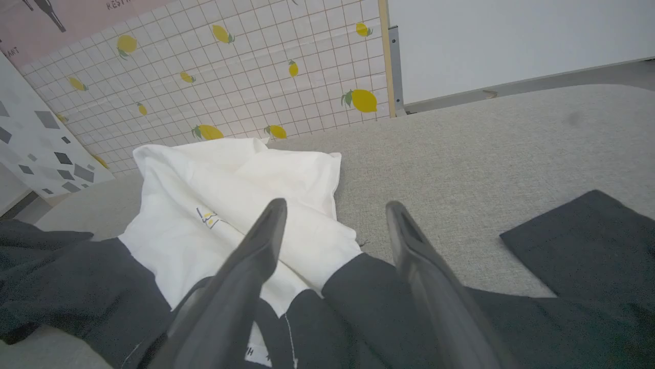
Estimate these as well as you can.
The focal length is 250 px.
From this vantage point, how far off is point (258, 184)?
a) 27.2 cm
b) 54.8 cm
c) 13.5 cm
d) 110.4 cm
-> a)
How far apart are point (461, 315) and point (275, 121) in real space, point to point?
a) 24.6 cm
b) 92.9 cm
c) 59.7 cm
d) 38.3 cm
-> b)
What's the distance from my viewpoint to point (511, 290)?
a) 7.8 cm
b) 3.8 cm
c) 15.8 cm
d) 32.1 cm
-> c)
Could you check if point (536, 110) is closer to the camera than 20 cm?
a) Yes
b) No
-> b)
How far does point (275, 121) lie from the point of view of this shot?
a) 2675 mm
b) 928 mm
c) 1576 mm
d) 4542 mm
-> b)
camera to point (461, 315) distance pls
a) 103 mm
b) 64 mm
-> b)
